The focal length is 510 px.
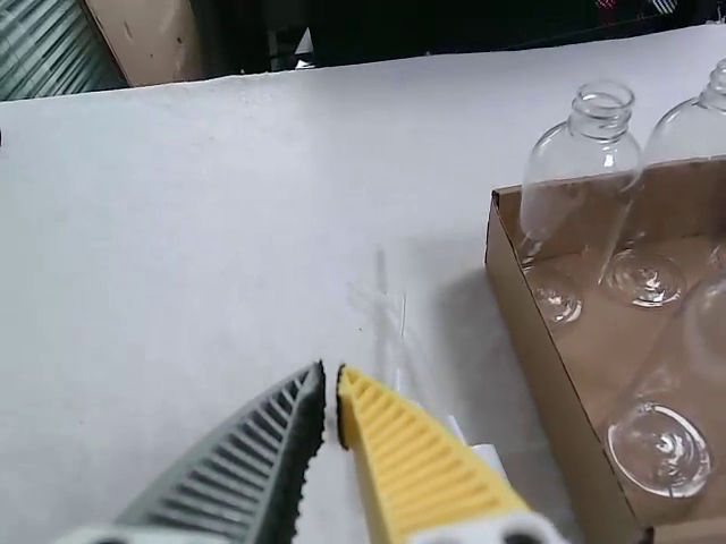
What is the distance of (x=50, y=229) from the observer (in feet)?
1.03

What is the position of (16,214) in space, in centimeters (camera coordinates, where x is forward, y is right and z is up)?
(32.8, -22.2, 3.7)

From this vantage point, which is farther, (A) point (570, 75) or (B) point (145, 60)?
(B) point (145, 60)

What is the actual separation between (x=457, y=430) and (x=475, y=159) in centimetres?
18.0

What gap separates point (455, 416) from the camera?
21.5 centimetres

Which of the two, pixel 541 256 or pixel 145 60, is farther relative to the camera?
pixel 145 60

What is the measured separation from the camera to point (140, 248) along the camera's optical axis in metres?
0.30

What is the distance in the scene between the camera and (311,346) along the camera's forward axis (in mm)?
244

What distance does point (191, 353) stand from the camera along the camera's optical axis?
248mm

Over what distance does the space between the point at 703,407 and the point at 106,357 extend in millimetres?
266

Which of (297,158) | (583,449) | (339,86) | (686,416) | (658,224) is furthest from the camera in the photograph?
(339,86)

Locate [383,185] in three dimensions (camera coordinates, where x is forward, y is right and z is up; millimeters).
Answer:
(315, 13, 54)

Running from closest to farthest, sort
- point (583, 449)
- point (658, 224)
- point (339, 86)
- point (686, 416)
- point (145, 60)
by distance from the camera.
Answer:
1. point (583, 449)
2. point (686, 416)
3. point (658, 224)
4. point (339, 86)
5. point (145, 60)

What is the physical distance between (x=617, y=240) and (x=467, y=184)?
0.09 meters

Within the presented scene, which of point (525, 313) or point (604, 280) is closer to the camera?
point (525, 313)

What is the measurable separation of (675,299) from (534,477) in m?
0.11

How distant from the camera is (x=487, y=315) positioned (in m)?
0.25

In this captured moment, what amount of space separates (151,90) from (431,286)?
1.007 ft

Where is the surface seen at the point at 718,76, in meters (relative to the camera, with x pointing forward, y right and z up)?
(0.176, 0.123, 0.068)

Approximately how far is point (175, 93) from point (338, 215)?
20.9 cm

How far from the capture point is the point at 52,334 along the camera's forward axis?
262 mm

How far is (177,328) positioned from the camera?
0.26 meters

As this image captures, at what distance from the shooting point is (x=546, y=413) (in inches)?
7.99
